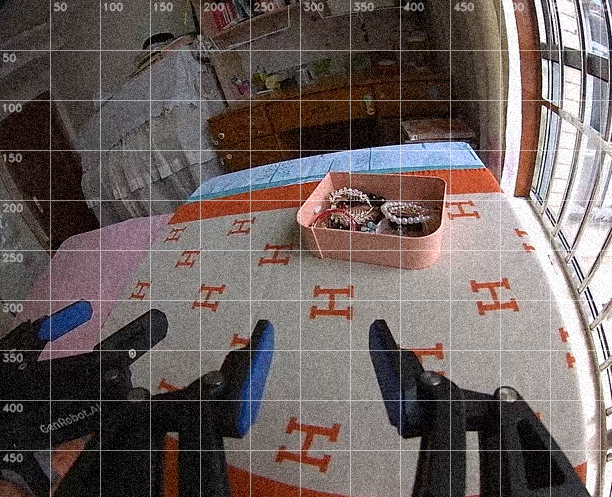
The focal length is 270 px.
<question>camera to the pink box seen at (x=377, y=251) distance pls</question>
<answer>About 28.7 centimetres.</answer>
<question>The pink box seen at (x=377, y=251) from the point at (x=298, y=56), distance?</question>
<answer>About 158.8 centimetres.</answer>
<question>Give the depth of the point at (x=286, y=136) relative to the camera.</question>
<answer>About 129.1 centimetres.</answer>
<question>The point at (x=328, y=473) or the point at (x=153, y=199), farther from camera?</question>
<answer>The point at (x=153, y=199).</answer>
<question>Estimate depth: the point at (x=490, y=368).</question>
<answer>About 17.5 centimetres.</answer>
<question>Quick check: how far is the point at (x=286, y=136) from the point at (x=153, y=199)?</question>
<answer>About 96.0 centimetres.</answer>
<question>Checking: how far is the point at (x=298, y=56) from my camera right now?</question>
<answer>About 134.5 centimetres.</answer>
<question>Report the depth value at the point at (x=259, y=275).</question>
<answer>About 34.8 centimetres.</answer>
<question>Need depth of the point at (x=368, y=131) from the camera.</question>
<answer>About 130.9 centimetres.</answer>
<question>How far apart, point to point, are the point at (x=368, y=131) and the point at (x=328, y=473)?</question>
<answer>About 143.7 centimetres.</answer>
